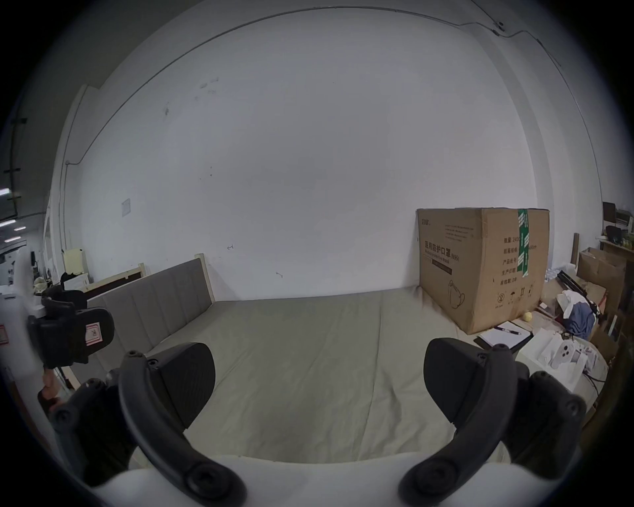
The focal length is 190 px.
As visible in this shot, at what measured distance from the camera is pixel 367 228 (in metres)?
1.122

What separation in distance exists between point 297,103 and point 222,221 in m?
0.976

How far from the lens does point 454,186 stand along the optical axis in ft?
3.220

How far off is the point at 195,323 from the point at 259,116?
1431 mm

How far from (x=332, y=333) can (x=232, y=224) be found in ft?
3.128

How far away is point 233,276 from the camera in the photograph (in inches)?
50.37

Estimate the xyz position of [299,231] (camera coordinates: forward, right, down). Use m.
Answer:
(1.169, -0.109, -0.138)

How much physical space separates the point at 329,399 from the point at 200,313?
109.9 cm

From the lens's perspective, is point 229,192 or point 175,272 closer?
point 175,272

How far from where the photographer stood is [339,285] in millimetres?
1207

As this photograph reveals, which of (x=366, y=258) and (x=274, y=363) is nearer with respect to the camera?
(x=274, y=363)

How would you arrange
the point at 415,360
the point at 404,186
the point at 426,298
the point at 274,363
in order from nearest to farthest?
1. the point at 415,360
2. the point at 274,363
3. the point at 426,298
4. the point at 404,186

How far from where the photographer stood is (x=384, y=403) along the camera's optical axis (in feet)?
1.255

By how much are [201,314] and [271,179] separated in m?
1.021

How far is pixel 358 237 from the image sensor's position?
1.138 m

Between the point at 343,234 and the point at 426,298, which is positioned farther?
the point at 343,234

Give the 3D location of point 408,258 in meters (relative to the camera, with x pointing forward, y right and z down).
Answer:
(1.128, 0.595, 0.031)

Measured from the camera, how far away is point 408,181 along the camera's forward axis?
103.2 centimetres

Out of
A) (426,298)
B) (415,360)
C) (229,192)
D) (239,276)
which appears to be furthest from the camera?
(239,276)

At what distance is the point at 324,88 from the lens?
95.6 centimetres

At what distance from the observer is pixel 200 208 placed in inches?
47.62

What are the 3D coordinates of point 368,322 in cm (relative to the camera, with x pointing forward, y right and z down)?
(82.1, 24.2, 32.0)

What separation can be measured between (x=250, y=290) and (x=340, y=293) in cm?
63.4
